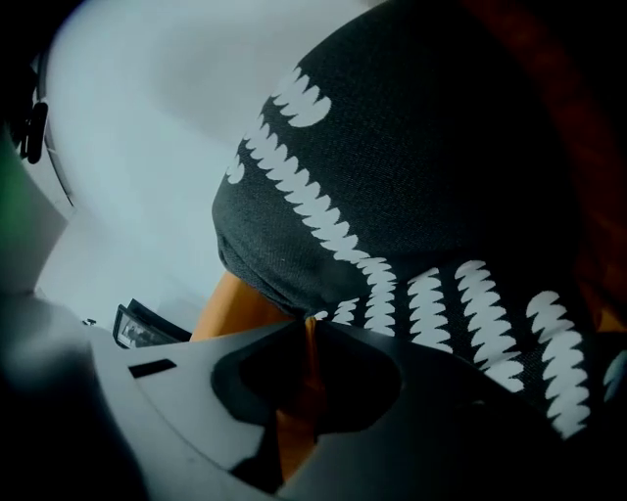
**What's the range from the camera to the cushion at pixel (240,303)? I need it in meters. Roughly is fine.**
Looks like 0.26 m.

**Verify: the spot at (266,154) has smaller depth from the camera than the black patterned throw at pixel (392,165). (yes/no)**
no

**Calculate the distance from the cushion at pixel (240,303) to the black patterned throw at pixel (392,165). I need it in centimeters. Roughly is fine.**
Close to 31 cm.

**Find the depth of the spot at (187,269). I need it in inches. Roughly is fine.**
That's 29 in.

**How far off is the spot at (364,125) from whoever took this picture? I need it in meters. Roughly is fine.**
It's 0.10 m away.

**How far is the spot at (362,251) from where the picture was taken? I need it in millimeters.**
Depth: 171 mm.

